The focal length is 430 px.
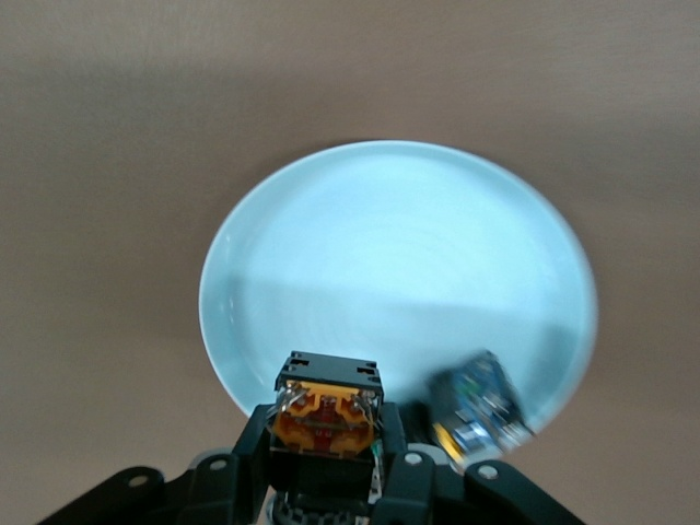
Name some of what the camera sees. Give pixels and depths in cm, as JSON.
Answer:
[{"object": "orange switch", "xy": [327, 408], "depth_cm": 13.7}]

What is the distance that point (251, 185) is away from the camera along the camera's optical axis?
198 millimetres

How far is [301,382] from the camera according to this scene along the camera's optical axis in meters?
0.141

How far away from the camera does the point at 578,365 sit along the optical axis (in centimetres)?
20.4

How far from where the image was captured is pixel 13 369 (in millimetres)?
261

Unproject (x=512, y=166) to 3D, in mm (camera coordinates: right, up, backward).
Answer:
(69, 44, -184)

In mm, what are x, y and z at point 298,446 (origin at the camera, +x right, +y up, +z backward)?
(-17, -56, -131)

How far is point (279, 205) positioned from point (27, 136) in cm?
12.5

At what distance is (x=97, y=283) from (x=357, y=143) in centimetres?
16.3

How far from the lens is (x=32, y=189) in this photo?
210mm

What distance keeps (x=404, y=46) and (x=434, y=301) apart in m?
0.115

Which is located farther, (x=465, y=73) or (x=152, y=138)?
(x=152, y=138)

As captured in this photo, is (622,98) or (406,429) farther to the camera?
(406,429)

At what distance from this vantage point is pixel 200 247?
0.214 m

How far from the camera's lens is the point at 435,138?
182mm

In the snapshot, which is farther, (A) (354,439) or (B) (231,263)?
(B) (231,263)

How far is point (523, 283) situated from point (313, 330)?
108 mm

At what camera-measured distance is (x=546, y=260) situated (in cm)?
19.3
